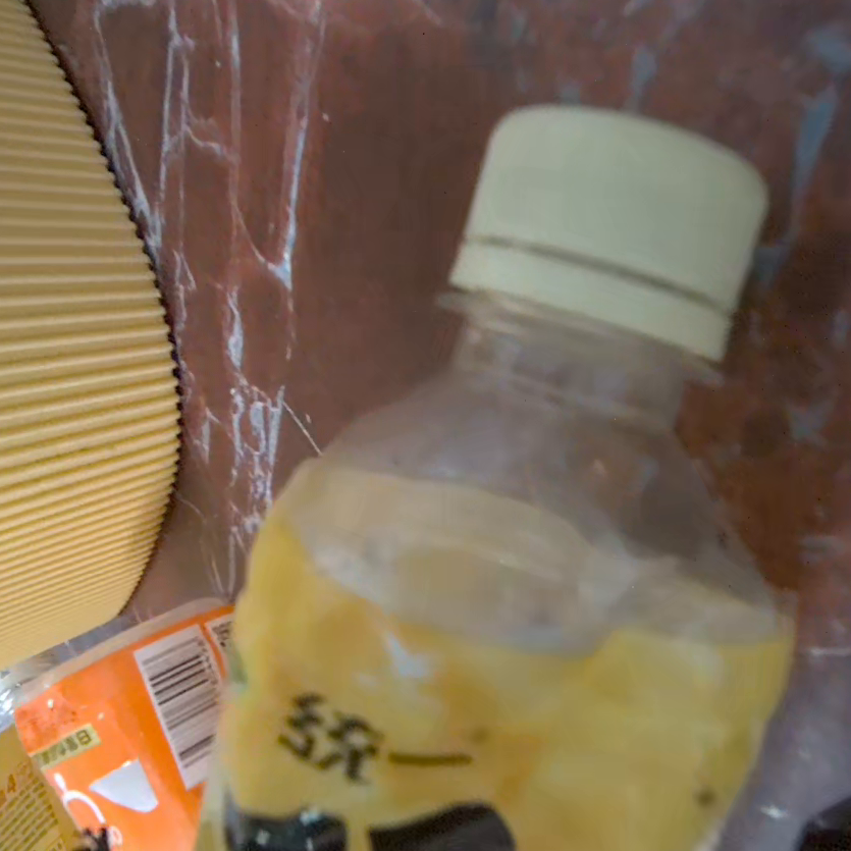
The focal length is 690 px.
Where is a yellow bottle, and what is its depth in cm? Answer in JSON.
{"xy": [492, 720], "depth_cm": 6.0}
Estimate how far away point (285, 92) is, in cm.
13.4
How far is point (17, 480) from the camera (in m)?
0.176
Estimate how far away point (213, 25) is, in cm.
14.5
